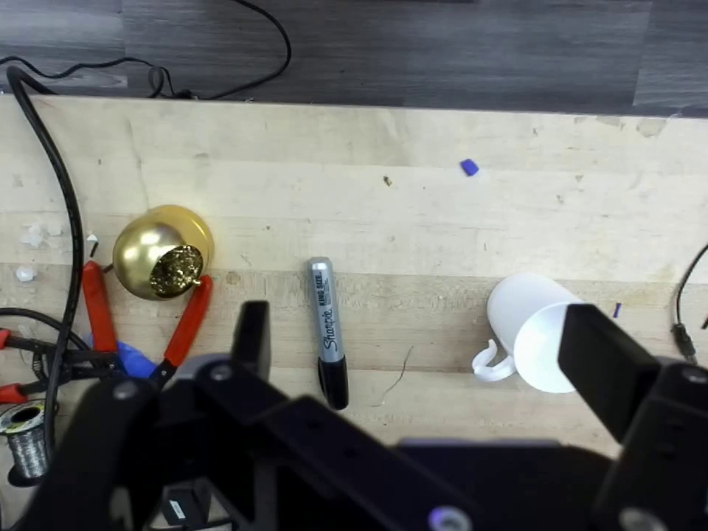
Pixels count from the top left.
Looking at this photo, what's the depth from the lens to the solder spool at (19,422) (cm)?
46.1
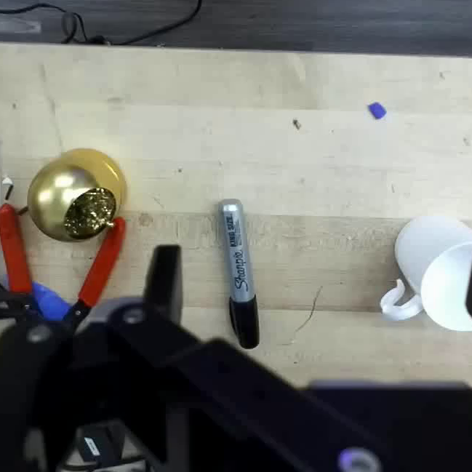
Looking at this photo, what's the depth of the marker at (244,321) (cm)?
47.5
